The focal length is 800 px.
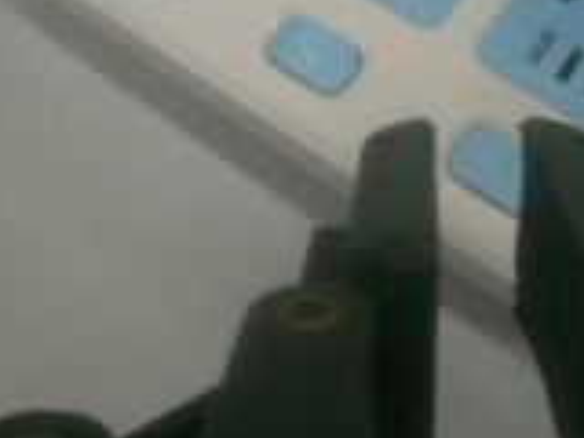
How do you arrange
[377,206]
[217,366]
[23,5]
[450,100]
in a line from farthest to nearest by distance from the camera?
[23,5] → [217,366] → [450,100] → [377,206]

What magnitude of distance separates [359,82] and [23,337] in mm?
91

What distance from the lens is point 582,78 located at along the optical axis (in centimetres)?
14.1

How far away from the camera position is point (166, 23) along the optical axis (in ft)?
0.521

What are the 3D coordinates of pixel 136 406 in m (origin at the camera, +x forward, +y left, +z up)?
(0.173, 0.031, -0.038)

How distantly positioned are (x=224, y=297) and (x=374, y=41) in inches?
2.49

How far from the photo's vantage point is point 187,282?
17.7cm

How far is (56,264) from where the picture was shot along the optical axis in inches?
7.20

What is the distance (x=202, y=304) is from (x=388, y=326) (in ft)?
0.337

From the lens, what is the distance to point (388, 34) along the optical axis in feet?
0.490

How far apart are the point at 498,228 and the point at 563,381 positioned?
0.203ft

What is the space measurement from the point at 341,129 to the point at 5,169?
0.085 metres

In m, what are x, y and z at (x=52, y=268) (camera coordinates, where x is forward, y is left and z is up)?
(0.183, 0.051, -0.010)

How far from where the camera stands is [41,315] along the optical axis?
7.13 inches

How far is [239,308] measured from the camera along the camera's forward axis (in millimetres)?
174

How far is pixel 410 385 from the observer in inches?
3.09

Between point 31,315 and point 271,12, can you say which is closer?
point 271,12

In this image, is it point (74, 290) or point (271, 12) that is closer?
point (271, 12)

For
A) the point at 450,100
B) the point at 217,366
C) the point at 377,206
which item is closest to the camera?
the point at 377,206

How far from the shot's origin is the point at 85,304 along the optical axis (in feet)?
0.590

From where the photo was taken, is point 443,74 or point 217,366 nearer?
point 443,74

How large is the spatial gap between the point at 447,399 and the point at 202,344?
0.170 ft

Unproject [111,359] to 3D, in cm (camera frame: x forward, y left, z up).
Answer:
(17.6, 3.7, -2.9)
